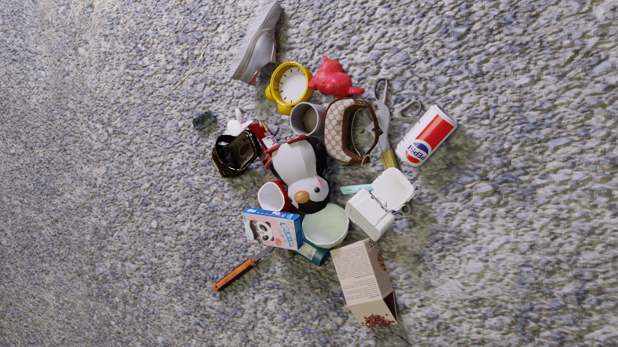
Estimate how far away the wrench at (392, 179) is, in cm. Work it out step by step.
Edge pixels: (387, 106), (383, 208)
Real size across the view ≈ 23.8 cm
Size in the image = √((387 - 383)² + (208 - 106)²) = 102 px
Focal length ≈ 440 px
Depth = focal length × real size / size in the image = 440 × 23.8 / 102 = 102.7 cm
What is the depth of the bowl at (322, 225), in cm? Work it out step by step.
Edge pixels: (301, 225), (349, 225)
Real size across the view ≈ 11.7 cm
Size in the image = 349 - 301 = 48 px
Depth = focal length × real size / size in the image = 440 × 11.7 / 48 = 107.2 cm
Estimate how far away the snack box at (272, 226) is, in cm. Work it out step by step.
Edge pixels: (244, 224), (301, 232)
Real size across the view ≈ 14.7 cm
Size in the image = √((301 - 244)² + (232 - 224)²) = 58 px
Depth = focal length × real size / size in the image = 440 × 14.7 / 58 = 111.5 cm
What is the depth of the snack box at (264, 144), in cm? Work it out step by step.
Edge pixels: (249, 124), (270, 168)
Real size across the view ≈ 13.1 cm
Size in the image = √((270 - 249)² + (168 - 124)²) = 49 px
Depth = focal length × real size / size in the image = 440 × 13.1 / 49 = 117.6 cm
